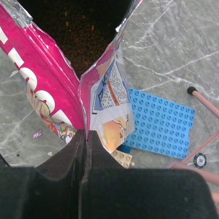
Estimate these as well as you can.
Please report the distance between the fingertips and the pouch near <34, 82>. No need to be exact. 57 millimeters in a straight line.
